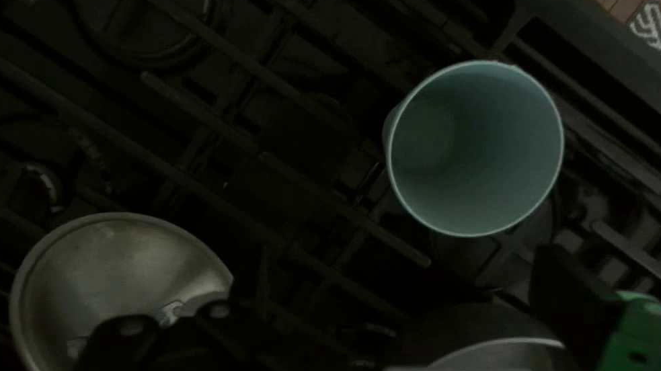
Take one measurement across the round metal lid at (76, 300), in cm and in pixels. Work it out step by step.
True span ~ 17.2 cm
Opposite edges: (14, 338), (189, 234)
Apparent span = sqrt((189 - 14)**2 + (338 - 234)**2) = 204 px
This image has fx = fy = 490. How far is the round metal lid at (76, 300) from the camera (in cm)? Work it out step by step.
Depth = focal length * true span / apparent span = 490 * 17.2 / 204 = 41.3 cm
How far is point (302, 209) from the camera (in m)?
0.422
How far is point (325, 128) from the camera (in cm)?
40.8
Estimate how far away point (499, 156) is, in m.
0.306
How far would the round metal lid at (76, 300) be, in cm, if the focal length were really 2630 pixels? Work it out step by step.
Depth = focal length * true span / apparent span = 2630 * 17.2 / 204 = 221.7 cm
